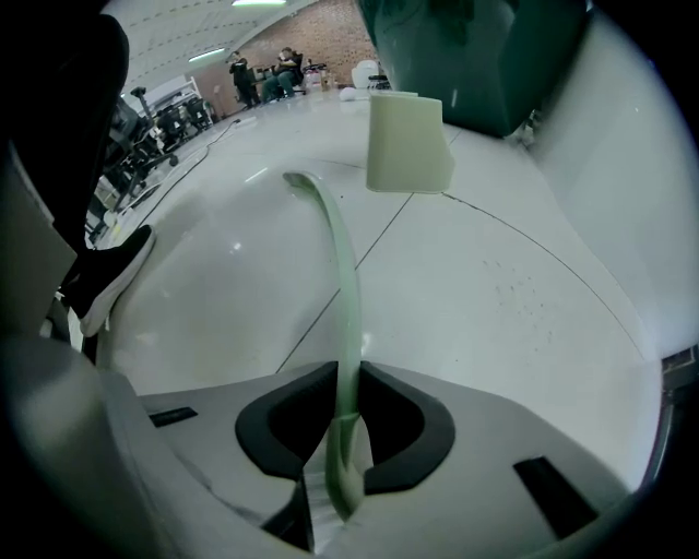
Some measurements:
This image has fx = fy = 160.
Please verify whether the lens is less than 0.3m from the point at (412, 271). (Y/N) Y
